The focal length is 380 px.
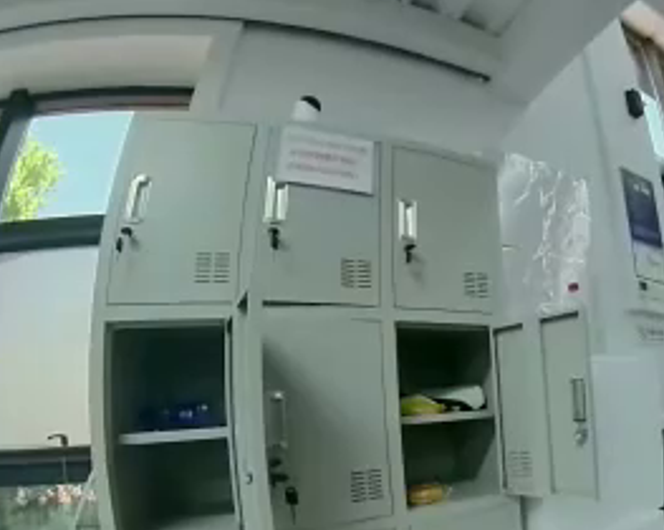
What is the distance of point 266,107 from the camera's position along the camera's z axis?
1.521 m

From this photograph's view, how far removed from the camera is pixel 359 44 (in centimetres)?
172.1

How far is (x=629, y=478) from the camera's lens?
68.2 centimetres

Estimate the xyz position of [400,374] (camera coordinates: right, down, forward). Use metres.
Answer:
(0.201, 0.341, 1.181)

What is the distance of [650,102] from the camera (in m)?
2.532

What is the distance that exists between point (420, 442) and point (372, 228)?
0.694 m

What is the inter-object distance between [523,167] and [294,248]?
776 mm

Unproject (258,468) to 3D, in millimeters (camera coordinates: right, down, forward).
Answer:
(-114, 259, 491)

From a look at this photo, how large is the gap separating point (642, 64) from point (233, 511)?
429.5 centimetres

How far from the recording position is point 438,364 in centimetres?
120.6

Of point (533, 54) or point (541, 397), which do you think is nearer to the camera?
point (541, 397)

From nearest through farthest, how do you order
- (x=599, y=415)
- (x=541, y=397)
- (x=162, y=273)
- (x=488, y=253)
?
(x=599, y=415), (x=541, y=397), (x=162, y=273), (x=488, y=253)

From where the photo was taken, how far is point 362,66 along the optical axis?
1.668 metres

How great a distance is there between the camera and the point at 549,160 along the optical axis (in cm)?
166.2

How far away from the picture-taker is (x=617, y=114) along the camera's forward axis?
193.7 cm

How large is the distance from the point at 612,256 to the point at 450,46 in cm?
123.1

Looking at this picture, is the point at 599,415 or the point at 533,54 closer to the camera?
the point at 599,415

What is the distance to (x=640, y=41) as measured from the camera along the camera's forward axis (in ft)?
9.441

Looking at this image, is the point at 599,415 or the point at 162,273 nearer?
the point at 599,415

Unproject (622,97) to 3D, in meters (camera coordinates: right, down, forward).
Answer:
(1.687, -1.236, 2.016)

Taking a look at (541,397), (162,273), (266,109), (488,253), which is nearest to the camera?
(541,397)

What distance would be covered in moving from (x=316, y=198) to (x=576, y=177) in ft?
2.994

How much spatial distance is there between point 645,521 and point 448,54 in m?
2.007
